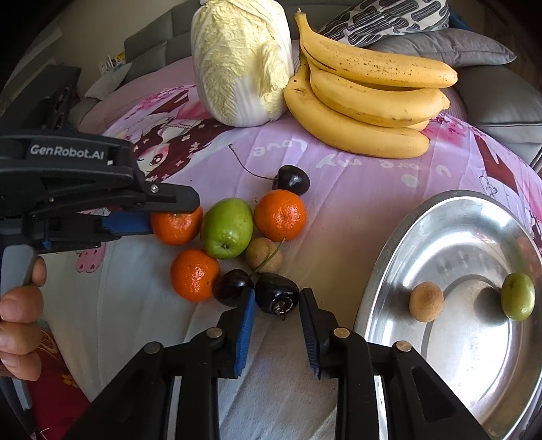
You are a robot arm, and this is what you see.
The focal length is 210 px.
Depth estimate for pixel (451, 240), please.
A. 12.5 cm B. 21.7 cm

A

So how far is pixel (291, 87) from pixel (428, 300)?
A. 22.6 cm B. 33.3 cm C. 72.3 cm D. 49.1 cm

A

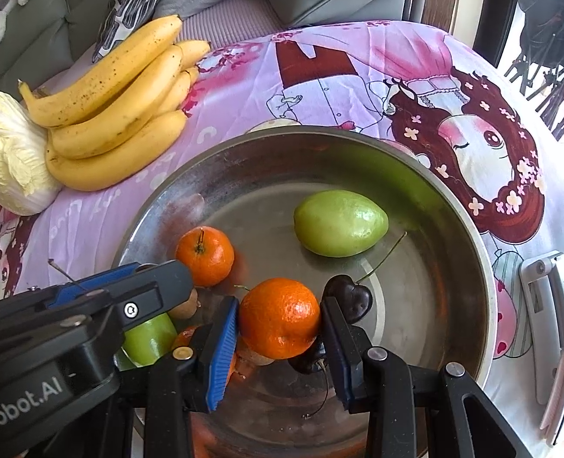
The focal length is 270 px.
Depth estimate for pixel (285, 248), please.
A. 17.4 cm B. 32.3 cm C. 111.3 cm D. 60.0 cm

A

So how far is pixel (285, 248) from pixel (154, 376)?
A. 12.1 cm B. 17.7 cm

A

